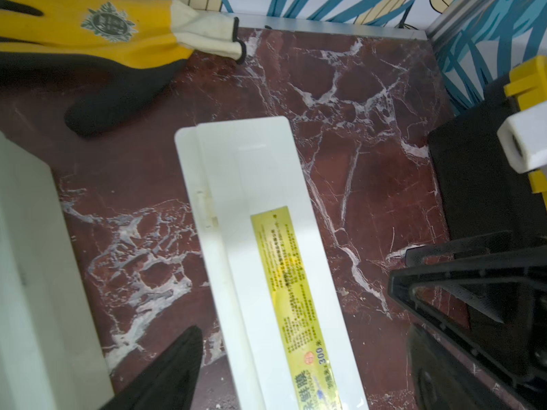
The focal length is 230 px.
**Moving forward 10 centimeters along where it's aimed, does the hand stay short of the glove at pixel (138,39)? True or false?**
true

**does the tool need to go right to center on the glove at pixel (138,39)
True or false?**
false

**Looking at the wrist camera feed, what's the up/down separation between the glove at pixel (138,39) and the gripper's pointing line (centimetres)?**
In the gripper's frame, the glove at pixel (138,39) sits relative to its pointing line, up or down, at 12.2 centimeters up.

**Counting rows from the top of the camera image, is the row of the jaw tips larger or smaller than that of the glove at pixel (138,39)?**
The row number is larger for the jaw tips.

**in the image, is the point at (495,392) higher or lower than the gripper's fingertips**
In the image, the point at (495,392) appears lower than the gripper's fingertips.

